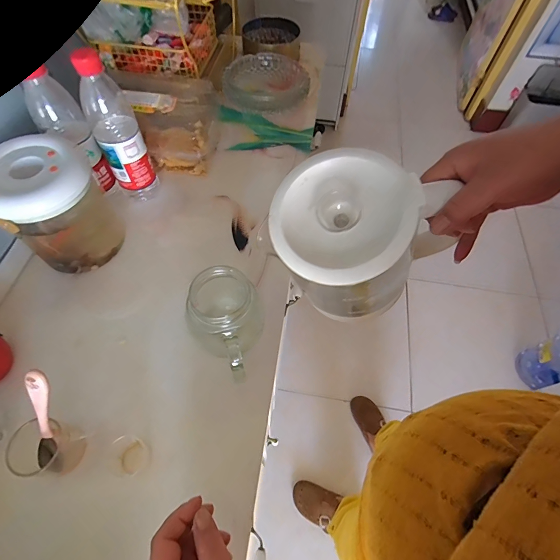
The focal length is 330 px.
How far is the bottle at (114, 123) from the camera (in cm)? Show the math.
Edges: (80, 48), (147, 198)
Physical span across the view ≈ 24.7 cm
Span in pixels = √((147 − 80)² + (198 − 48)²) = 164 px
Distance from the camera = focal length × physical span ÷ span in pixels = 330 × 24.7 ÷ 164 = 49.7 cm
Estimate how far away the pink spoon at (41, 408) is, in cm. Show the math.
Edges: (34, 370), (50, 466)
Physical span across the view ≈ 10.1 cm
Span in pixels = √((50 − 34)² + (466 − 370)²) = 97 px
Distance from the camera = focal length × physical span ÷ span in pixels = 330 × 10.1 ÷ 97 = 34.4 cm
